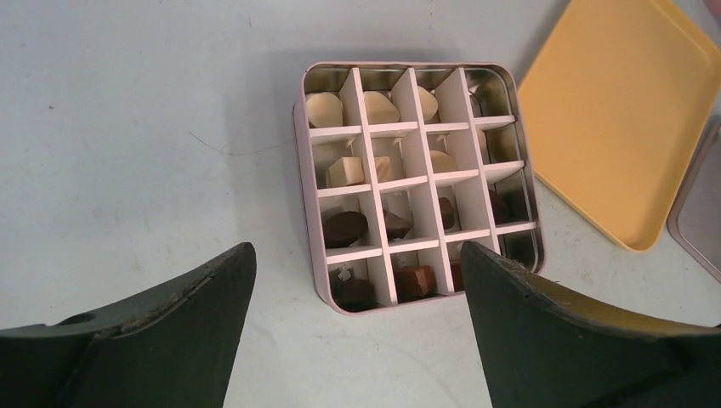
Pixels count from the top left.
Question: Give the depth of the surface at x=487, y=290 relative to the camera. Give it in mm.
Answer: Approx. 117 millimeters

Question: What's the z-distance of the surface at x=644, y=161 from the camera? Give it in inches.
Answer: Approx. 16.2 inches

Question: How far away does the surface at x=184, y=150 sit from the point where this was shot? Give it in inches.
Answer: Approx. 11.1 inches

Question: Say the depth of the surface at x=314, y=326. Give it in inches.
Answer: Approx. 11.5 inches

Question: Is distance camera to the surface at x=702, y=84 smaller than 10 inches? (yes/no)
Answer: No

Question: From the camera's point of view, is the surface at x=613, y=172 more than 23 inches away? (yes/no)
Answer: No

